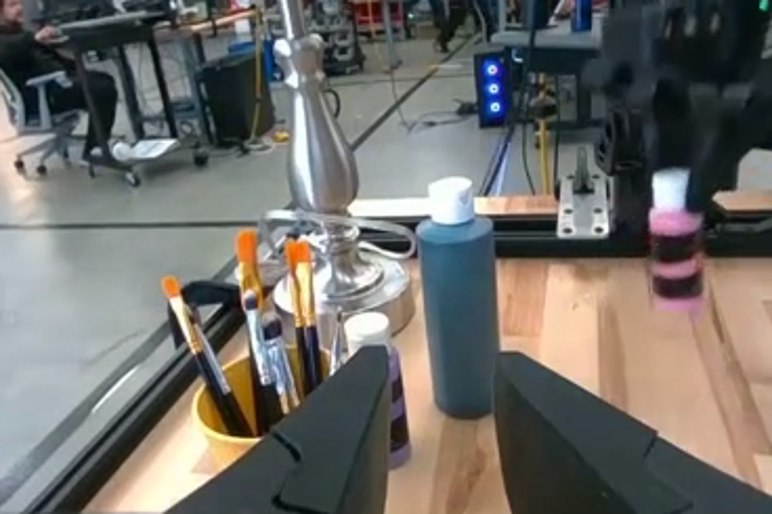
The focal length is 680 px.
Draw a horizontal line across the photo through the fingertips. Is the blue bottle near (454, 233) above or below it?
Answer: above
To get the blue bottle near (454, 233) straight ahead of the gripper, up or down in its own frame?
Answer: down
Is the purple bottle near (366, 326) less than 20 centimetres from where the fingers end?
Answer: no
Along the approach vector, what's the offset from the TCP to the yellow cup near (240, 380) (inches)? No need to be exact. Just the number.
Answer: 9
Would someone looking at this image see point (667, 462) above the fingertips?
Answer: no
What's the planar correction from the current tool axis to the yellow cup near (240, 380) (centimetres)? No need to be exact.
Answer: left by 9, down by 13
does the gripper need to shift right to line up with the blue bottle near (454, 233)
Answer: yes
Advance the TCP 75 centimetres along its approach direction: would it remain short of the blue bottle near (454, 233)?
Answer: no
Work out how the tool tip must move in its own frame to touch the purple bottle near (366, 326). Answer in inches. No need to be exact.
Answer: left by 1, down by 5, forward by 11
